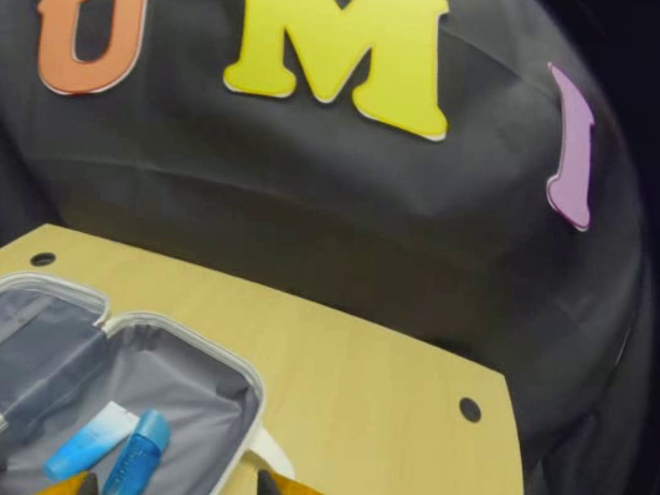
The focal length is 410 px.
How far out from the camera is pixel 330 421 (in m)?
0.46

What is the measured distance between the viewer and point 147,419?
1.096 feet

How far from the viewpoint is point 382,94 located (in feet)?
1.89

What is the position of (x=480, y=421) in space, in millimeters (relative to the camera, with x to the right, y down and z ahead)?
(268, 282, 545)

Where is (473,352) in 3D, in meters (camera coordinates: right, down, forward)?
(0.300, 0.211, 0.727)

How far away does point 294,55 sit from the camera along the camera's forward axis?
56.5 centimetres

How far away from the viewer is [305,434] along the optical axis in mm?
428

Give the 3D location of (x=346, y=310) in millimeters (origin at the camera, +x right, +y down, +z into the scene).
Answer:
(33, 131, 733)

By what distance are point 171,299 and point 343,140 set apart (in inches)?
15.99

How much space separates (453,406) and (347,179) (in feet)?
1.41

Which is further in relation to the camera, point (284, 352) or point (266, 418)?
point (284, 352)

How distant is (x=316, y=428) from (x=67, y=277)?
0.51m

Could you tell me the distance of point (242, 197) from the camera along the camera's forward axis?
2.186 ft

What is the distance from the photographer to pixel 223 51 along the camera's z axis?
564mm

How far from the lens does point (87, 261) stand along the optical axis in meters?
0.64

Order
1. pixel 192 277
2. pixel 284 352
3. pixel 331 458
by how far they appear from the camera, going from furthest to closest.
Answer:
pixel 192 277
pixel 284 352
pixel 331 458

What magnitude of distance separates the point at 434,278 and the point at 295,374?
1.027 ft

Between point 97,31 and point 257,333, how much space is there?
27.53 inches

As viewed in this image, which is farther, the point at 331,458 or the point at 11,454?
the point at 331,458

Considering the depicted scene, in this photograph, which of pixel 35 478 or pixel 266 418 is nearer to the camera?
pixel 35 478

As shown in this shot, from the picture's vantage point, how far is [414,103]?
57.4 cm

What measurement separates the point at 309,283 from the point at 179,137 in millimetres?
377

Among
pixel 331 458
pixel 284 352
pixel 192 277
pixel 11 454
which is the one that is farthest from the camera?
pixel 192 277
